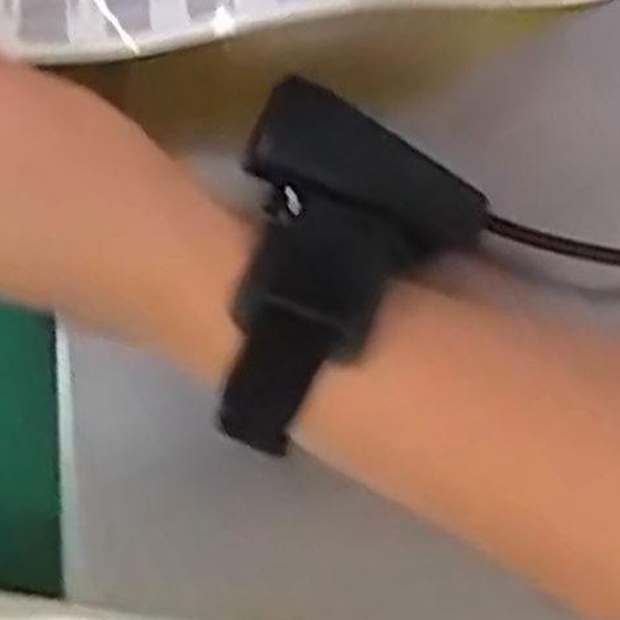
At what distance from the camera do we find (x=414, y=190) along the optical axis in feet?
0.993

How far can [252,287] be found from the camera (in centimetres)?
26.6

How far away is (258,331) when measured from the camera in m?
0.264

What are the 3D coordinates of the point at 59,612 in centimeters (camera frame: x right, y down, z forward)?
(-7.3, 8.8, 30.2)

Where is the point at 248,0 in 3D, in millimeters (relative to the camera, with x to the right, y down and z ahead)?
(-17, -85, 280)

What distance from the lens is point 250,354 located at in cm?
26.6

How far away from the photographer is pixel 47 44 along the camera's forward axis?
0.290 m

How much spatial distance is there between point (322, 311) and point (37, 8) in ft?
0.406

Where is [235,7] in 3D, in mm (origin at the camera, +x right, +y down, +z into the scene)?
(-21, -84, 280)

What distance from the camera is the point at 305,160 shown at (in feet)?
0.973

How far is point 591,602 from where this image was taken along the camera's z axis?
11.05 inches

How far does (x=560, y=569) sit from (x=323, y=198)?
0.118 metres

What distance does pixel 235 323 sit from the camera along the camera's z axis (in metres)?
0.264

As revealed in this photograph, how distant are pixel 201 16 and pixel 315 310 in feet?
0.294

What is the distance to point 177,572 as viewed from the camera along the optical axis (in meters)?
0.348
